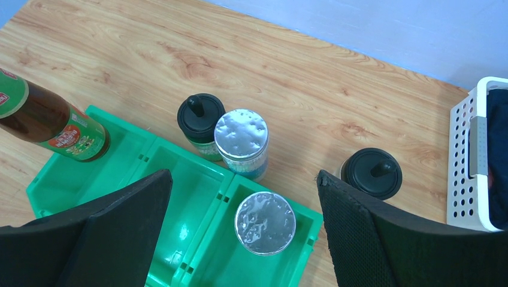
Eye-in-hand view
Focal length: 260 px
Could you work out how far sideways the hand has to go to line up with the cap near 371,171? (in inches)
right 5.5 inches

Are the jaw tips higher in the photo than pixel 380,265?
yes

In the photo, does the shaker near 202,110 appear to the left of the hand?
yes

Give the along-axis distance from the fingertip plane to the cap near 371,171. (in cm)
approx. 7.9 centimeters

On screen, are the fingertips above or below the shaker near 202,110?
below

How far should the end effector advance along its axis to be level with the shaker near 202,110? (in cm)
approx. 14.8 centimeters

